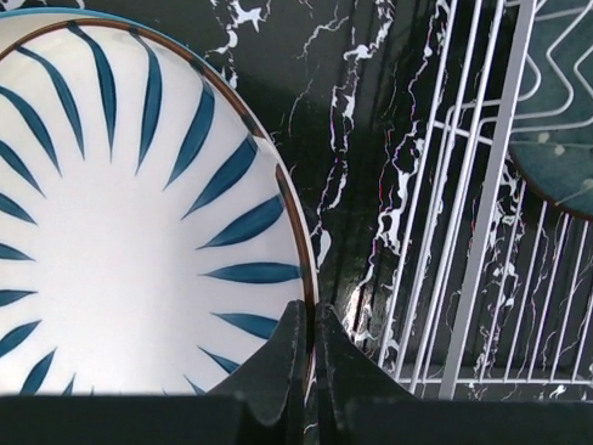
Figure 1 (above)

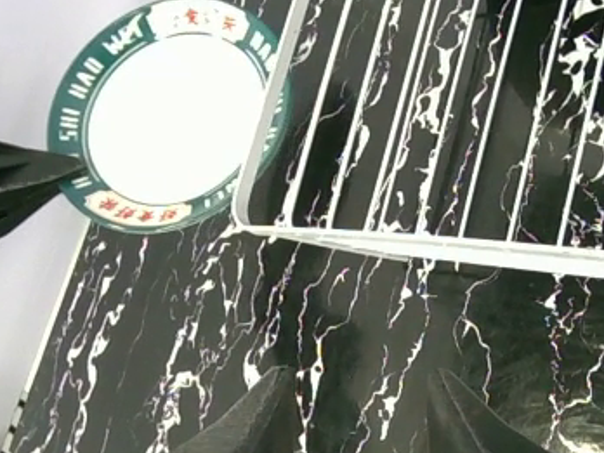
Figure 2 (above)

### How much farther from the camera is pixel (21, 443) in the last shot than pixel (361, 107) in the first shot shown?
354 mm

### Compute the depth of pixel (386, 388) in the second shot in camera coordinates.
410 mm

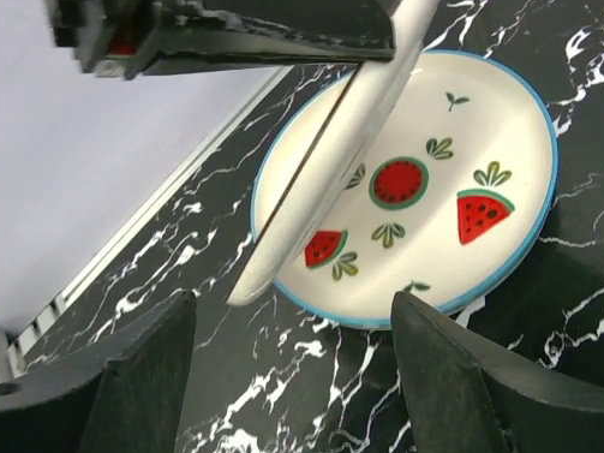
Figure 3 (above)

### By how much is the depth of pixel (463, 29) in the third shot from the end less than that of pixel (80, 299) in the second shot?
335 mm

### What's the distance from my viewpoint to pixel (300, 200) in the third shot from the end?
333 mm

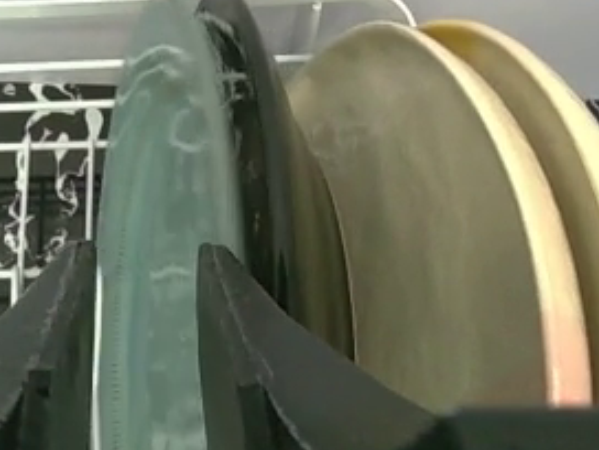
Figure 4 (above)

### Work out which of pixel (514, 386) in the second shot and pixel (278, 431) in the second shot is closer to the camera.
pixel (278, 431) in the second shot

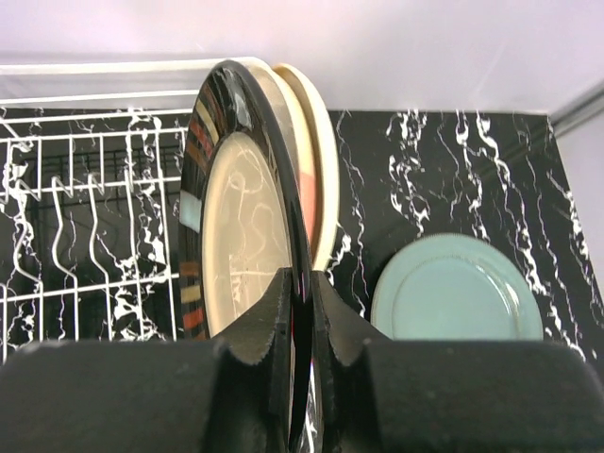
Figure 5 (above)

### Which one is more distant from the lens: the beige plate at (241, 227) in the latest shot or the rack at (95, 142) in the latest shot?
the rack

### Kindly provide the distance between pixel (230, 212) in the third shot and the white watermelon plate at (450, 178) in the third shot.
195 mm

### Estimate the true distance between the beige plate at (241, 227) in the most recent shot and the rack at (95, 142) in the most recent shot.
312 mm

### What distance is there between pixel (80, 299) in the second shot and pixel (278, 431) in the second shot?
624 mm

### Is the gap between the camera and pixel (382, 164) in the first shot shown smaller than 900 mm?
yes

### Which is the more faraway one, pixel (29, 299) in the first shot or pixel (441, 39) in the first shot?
pixel (441, 39) in the first shot

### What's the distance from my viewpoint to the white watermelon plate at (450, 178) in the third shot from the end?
303 mm

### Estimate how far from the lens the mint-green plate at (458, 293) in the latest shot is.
459 mm

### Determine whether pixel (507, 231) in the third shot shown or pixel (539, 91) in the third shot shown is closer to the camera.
pixel (507, 231) in the third shot shown

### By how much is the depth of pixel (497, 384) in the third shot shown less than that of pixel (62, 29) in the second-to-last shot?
291 mm

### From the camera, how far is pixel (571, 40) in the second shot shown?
403 mm

